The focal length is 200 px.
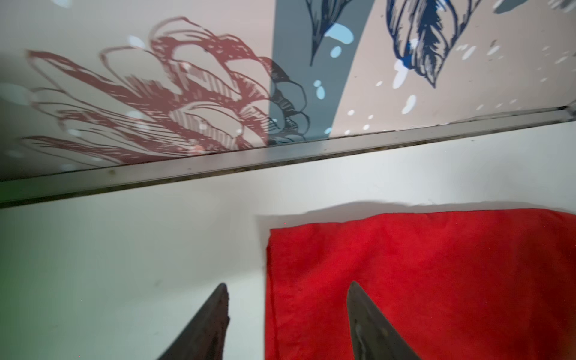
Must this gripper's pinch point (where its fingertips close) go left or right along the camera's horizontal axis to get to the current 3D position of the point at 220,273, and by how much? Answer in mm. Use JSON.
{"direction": "left", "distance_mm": 55}

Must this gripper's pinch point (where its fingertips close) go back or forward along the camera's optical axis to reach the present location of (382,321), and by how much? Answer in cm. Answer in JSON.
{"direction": "back", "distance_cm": 2.6}

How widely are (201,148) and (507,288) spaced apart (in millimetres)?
348

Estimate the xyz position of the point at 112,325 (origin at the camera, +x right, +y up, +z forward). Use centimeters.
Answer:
(-12.4, -10.0, 14.4)

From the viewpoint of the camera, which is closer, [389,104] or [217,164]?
[217,164]

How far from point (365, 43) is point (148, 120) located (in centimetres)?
21.7

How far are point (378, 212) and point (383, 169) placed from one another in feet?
0.183

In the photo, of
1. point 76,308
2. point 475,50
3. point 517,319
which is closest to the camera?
point 76,308

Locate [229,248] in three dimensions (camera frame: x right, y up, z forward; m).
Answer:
(-0.051, -0.061, 0.180)

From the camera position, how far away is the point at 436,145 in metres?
0.283

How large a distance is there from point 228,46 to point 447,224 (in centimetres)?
27.1

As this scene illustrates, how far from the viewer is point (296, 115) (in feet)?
0.784

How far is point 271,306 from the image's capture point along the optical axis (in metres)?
0.164

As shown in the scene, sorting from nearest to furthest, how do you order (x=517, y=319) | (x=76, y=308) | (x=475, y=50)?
(x=76, y=308)
(x=517, y=319)
(x=475, y=50)

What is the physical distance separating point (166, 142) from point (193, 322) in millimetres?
192

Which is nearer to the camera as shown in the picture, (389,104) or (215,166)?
(215,166)

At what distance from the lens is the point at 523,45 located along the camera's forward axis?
0.829ft

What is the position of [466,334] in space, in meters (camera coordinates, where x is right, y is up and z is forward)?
(0.157, -0.130, 0.176)

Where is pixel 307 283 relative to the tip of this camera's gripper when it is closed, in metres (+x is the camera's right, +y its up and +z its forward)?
(0.018, -0.035, 0.077)

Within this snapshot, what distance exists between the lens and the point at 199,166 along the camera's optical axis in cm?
22.7

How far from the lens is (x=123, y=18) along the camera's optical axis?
130 millimetres

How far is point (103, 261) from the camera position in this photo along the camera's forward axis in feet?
0.527

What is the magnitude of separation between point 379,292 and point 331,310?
0.048m

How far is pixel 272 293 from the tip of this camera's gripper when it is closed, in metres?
0.084

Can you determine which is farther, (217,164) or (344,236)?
(217,164)

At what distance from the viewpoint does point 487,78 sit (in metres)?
0.286

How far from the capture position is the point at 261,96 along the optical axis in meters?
0.206
